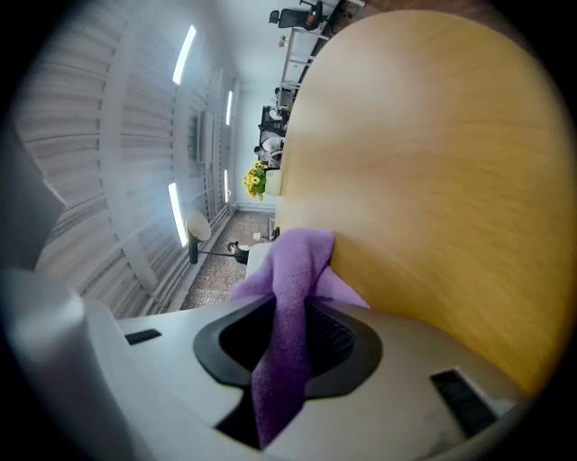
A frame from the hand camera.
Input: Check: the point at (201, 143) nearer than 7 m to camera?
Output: yes
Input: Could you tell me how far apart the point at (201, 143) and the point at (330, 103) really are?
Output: Estimated: 4335 mm.
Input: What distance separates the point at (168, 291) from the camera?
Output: The depth is 1834 mm.
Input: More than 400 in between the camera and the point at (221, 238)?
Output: no
